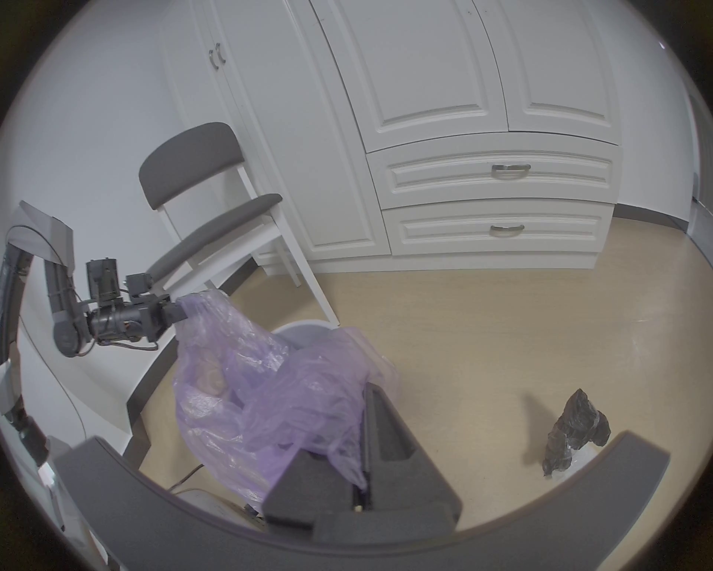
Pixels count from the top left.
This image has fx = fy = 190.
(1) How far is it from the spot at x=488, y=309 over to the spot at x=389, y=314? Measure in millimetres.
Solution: about 303 millimetres
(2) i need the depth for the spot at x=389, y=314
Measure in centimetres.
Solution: about 60.7 centimetres
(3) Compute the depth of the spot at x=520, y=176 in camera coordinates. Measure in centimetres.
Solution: about 37.3 centimetres
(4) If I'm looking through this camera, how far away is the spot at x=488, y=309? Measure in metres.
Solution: about 0.493 metres
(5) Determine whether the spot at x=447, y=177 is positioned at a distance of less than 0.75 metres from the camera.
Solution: yep
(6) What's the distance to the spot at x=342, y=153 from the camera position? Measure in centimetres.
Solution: about 51.8 centimetres
